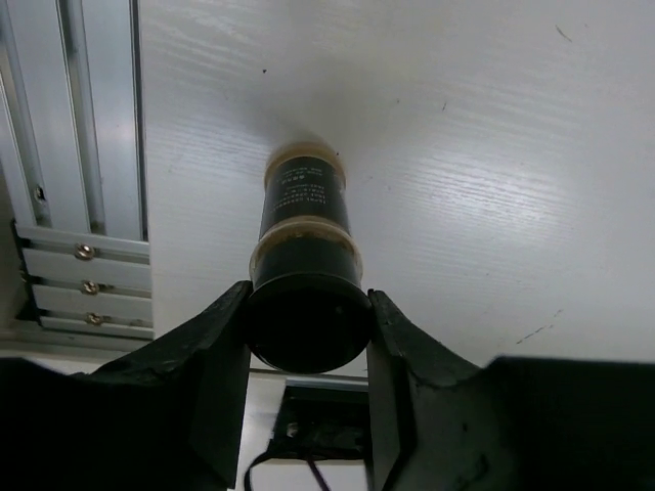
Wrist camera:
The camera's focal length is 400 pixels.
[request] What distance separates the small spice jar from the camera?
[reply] 5.8 inches
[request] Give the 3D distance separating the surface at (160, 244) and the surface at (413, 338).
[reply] 6.9 inches
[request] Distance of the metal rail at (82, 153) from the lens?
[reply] 8.1 inches
